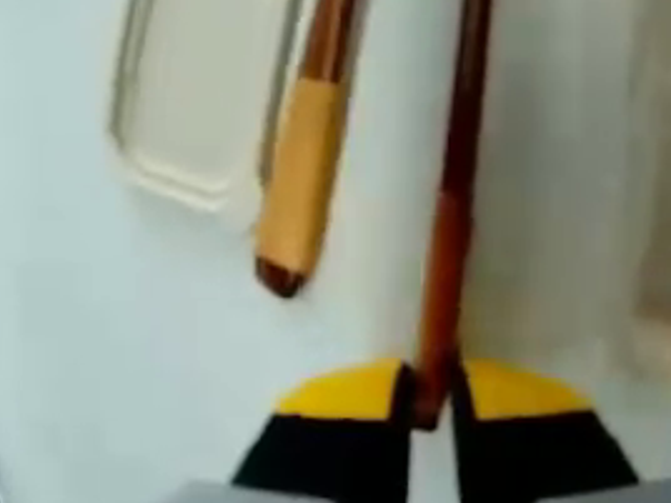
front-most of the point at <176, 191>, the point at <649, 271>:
the point at <649, 271>
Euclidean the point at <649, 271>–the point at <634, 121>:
35 mm
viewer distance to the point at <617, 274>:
106 mm
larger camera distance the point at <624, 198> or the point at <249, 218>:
the point at <249, 218>
